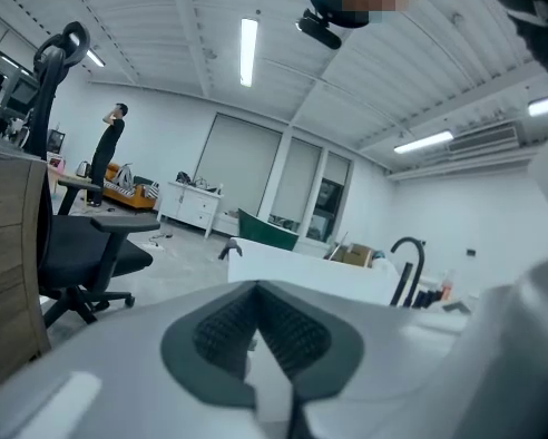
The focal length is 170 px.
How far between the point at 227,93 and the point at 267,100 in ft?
2.724

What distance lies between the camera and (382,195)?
153.32 inches

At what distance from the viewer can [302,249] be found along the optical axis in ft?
11.750

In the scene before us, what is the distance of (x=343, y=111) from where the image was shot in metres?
2.505

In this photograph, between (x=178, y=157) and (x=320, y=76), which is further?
(x=178, y=157)

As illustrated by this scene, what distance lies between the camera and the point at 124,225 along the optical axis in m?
0.362

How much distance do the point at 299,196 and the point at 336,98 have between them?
201.1cm

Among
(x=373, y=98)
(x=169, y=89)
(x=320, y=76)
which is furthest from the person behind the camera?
(x=169, y=89)

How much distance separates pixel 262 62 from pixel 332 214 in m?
3.286

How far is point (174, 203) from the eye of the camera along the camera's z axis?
96.22 inches

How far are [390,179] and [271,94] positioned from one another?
11.785 feet

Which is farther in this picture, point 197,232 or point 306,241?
point 306,241

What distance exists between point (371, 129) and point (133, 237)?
416.7 centimetres

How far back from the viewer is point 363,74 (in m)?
1.587

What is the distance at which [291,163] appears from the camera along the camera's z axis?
11.310 feet

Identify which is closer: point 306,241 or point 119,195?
point 119,195

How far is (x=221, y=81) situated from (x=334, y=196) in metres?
3.375

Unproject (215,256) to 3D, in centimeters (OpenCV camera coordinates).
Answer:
(-72.8, 48.7, 203.0)

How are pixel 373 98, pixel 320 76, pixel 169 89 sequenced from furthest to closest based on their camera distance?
pixel 169 89
pixel 373 98
pixel 320 76

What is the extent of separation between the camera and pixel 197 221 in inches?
101.58

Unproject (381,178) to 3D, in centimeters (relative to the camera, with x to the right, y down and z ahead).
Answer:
(272.7, -94.7, 384.8)

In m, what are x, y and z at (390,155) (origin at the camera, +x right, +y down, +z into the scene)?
(2.689, -1.363, 3.313)

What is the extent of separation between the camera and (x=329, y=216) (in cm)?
382.5
